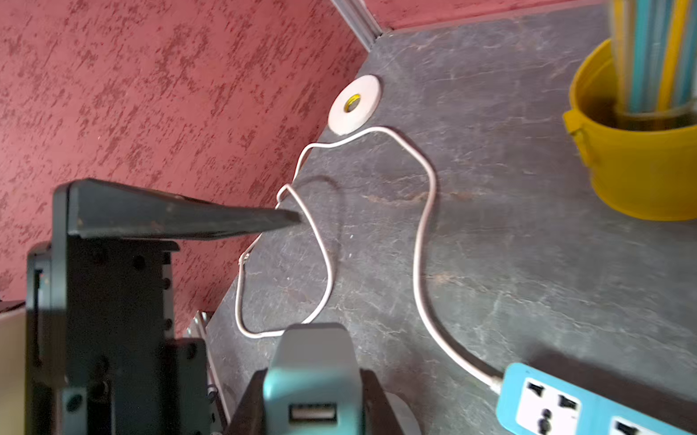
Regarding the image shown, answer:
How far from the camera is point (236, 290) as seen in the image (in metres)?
0.614

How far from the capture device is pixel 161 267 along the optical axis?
0.142 m

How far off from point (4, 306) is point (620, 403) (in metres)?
0.396

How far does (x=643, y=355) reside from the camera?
24.3 cm

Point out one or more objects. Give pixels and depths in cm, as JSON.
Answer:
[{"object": "blue power strip", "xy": [617, 427], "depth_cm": 21.4}]

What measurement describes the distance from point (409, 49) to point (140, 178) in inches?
21.48

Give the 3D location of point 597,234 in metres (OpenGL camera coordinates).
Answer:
(0.218, -0.014, -0.290)

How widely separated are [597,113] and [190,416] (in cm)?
32.9

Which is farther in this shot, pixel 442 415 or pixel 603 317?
pixel 442 415

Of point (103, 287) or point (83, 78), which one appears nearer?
point (103, 287)

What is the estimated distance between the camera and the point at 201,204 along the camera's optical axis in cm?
10.3

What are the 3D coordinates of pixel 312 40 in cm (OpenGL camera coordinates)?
(-8.0, 35.2, -63.8)

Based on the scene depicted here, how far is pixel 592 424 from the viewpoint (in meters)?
0.220

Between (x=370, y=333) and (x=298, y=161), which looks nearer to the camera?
(x=370, y=333)

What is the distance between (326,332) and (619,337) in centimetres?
26.9

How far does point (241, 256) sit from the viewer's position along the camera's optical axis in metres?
0.650

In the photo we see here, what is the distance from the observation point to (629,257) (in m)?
0.271

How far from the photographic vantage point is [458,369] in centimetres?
30.9
